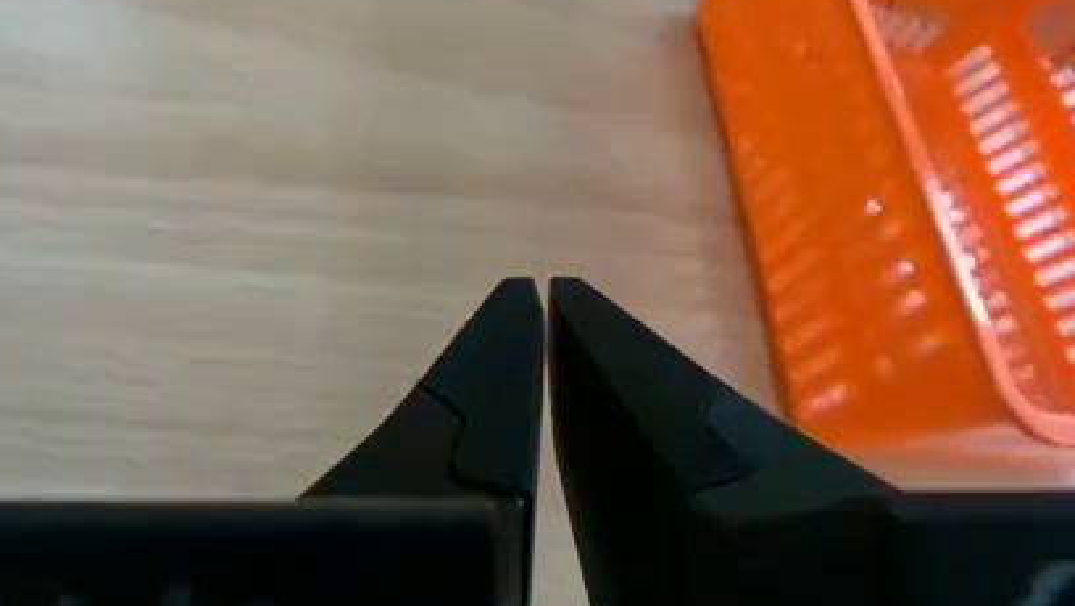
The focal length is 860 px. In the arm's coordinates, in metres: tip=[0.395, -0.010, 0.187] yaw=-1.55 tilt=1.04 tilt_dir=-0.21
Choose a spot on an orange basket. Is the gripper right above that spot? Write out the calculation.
Orange basket: pixel (1039, 272)
Where the gripper would land: (446, 444)
Offset right in the image ≈ 0.169 m
Offset up in the image ≈ 0.068 m
Image right, in the arm's axes = (cos(yaw), sin(yaw)) = (cos(-1.55), sin(-1.55)) = (0.021, -1.000)
Image up, in the arm's axes = (-sin(yaw), cos(yaw)) = (1.000, 0.021)
Move = offset right * image right + offset up * image up = 0.169 * (0.021, -1.000) + 0.068 * (1.000, 0.021) = (0.072, -0.168) m
Target = tip + move = (0.395, -0.010) + (0.072, -0.168) = (0.467, -0.178) m
Distance to move = sqrt(0.072^2 + (-0.168)^2) = 0.183 m
Lined up (within 0.02 m)? 0.183 >= 0.02, so no
